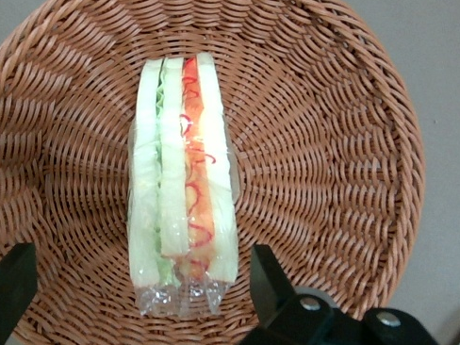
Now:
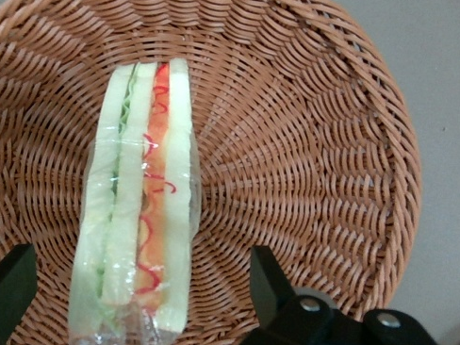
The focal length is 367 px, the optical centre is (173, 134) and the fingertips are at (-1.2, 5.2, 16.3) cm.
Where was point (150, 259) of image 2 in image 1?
[201, 217]
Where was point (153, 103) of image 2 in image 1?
[183, 91]
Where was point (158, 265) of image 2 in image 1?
[209, 222]
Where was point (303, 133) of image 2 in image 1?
[314, 123]
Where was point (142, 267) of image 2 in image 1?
[194, 225]
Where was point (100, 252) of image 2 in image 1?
[155, 212]
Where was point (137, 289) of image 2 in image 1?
[192, 242]
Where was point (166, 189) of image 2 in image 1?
[207, 160]
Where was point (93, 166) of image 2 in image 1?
[138, 142]
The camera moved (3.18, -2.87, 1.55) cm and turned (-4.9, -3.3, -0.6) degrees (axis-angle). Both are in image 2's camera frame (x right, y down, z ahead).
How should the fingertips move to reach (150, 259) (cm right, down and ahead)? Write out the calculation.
Same point in image 1: (201, 217)
Lens distortion: small
Without the rotation = (201, 217) rotated by (4.9, 3.3, 0.6) degrees = (221, 185)
Shift in y = 185 - 259 = -74 px
Pixels from centre = 185 - 134 = 51 px
Depth = (focal length * move down - pixels from centre * move ahead) / shift = (367 * (-2.87) - 51 * 1.55) / (-74) = (-1053.29 - 79.05) / (-74) = -1132.34 / (-74) = 15.3 cm
Right of the camera = (x - centre x) * depth / focal length = (150 - 173) * 15.3 / 367 = -1.0 cm
Down from the camera = (y - centre y) * depth / focal length = (259 - 134) * 15.3 / 367 = 5.2 cm
Offset = (right, down, depth) - fingertips = (-1.0, 5.2, 15.3) - (-1.2, 5.2, 16.3) = (0.2, 0.0, -1.0) cm
Between the fingers? yes
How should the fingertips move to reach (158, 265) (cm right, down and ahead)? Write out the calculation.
Same point in image 1: (209, 222)
Lens distortion: small
Without the rotation = (209, 222) rotated by (4.9, 3.3, 0.6) degrees = (229, 190)
Shift in y = 190 - 265 = -75 px
Pixels from centre = 190 - 134 = 56 px
Depth = (focal length * move down - pixels from centre * move ahead) / shift = (367 * (-2.87) - 56 * 1.55) / (-75) = (-1053.29 - 86.8) / (-75) = -1140.09 / (-75) = 15.2 cm
Right of the camera = (x - centre x) * depth / focal length = (158 - 173) * 15.2 / 367 = -0.6 cm
Down from the camera = (y - centre y) * depth / focal length = (265 - 134) * 15.2 / 367 = 5.4 cm
Offset = (right, down, depth) - fingertips = (-0.6, 5.4, 15.2) - (-1.2, 5.2, 16.3) = (0.6, 0.2, -1.1) cm
Between the fingers? yes
